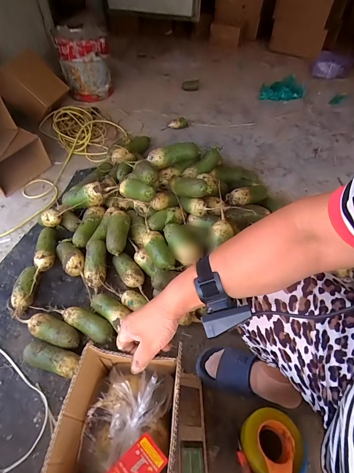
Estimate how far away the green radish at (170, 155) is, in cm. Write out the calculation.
Endpoints: (148, 161), (198, 147)
Actual span ≈ 17.1 cm
Apparent span = √((198 - 148)² + (161 - 147)²) = 52 px
Focal length ≈ 270 px
Depth = focal length · actual span / apparent span = 270 · 17.1 / 52 = 88.8 cm
